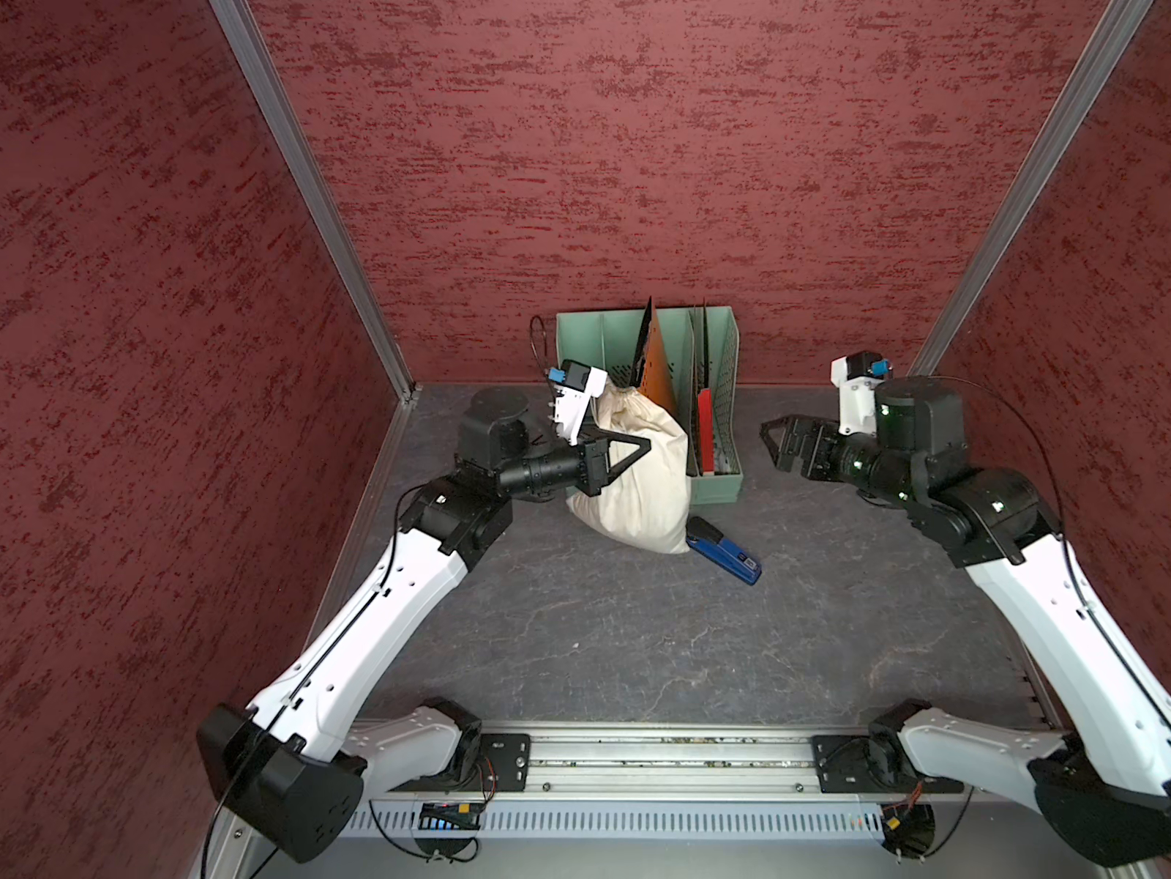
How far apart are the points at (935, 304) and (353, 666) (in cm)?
117.6
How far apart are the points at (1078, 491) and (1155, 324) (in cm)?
25.8
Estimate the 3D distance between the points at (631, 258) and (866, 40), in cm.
47.5
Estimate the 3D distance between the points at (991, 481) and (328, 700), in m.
0.557
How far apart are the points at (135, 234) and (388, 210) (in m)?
0.411
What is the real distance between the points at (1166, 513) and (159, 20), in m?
1.375
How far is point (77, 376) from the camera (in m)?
0.533
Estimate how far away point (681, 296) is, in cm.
107.8
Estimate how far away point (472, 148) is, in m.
0.856
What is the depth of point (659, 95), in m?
0.793
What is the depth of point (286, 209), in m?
0.853
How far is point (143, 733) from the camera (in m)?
0.610
